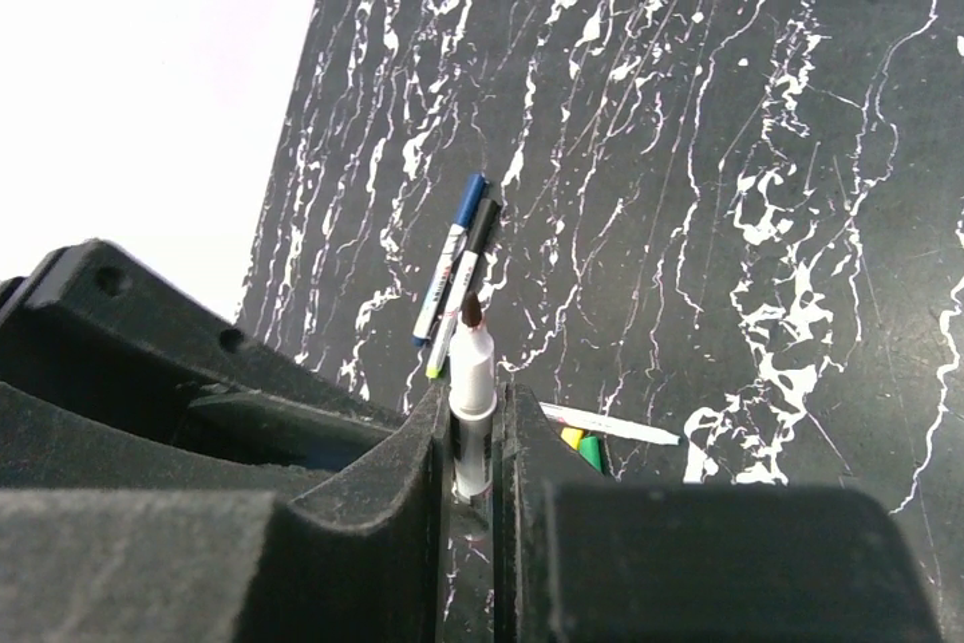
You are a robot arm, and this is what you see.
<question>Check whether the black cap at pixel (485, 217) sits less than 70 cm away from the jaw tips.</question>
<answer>yes</answer>
